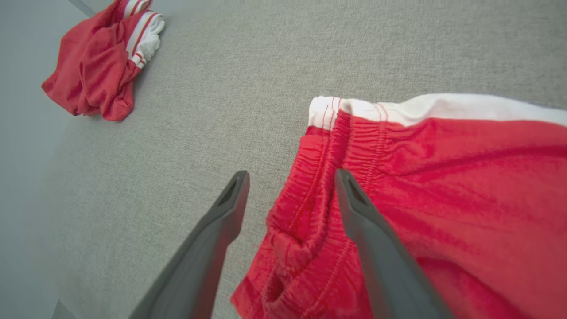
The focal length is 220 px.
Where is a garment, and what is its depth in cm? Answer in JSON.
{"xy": [111, 43], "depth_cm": 27.0}
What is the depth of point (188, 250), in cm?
6.5
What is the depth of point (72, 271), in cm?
24.7
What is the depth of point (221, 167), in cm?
19.5
